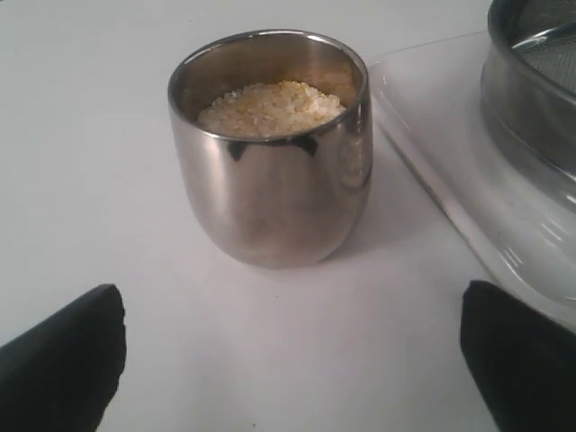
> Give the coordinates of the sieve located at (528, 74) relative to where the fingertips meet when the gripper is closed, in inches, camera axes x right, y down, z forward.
3.9, -3.2, 2.6
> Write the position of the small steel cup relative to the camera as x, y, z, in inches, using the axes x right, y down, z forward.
-0.1, 0.1, 5.8
